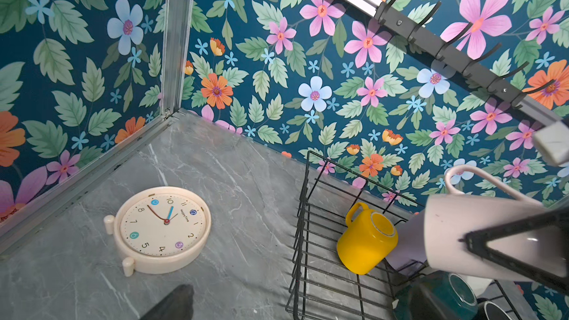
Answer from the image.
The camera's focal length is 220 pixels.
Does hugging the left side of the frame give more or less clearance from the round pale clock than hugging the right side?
Less.

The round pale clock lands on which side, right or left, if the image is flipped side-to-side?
Right.

